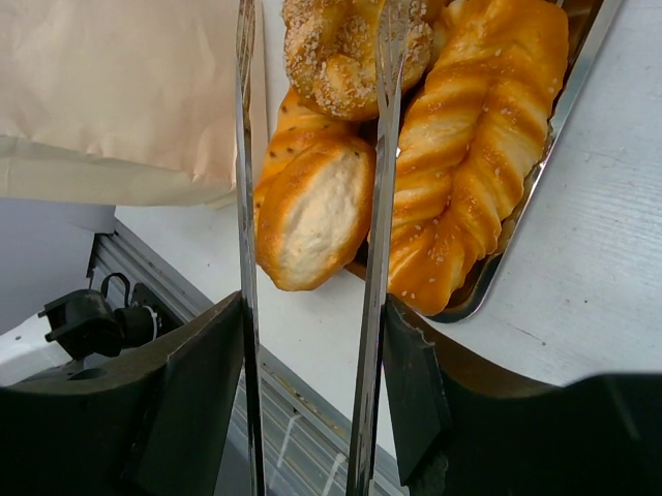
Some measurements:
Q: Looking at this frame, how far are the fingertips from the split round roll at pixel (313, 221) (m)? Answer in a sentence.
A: The split round roll at pixel (313, 221) is located 0.184 m from the end effector's fingertips.
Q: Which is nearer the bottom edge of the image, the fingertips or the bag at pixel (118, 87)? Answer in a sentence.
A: The fingertips are closer to the bottom edge than the bag at pixel (118, 87).
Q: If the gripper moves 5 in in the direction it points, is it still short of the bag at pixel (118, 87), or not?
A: yes
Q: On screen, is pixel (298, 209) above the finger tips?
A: Yes.
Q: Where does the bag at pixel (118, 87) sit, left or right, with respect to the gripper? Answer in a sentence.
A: Measured against the claw, the bag at pixel (118, 87) lies left.
